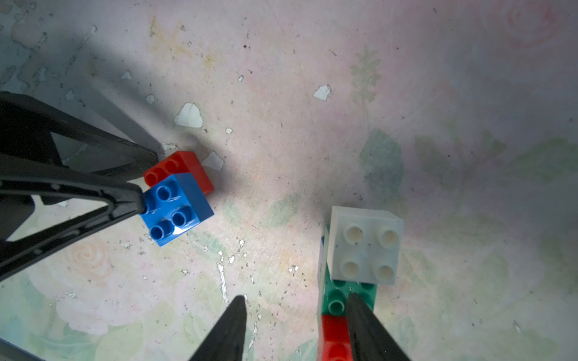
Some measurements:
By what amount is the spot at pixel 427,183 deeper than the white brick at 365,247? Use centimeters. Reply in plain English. The range offset of the spot at pixel 427,183 beyond the white brick at 365,247 is 5.5 cm.
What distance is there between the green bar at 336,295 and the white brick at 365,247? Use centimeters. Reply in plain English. From the green bar at 336,295 to the white brick at 365,247 it is 4.2 cm.
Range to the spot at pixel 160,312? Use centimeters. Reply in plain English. The z-distance from the camera to the spot at pixel 160,312 is 17.5 cm.
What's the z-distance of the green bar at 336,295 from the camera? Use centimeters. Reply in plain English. Seen from the camera, the green bar at 336,295 lies at a depth of 12.1 cm.
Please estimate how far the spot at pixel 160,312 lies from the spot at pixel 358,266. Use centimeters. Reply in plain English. The straight-line distance between the spot at pixel 160,312 and the spot at pixel 358,266 is 17.7 cm.
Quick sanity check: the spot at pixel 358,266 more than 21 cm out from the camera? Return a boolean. False
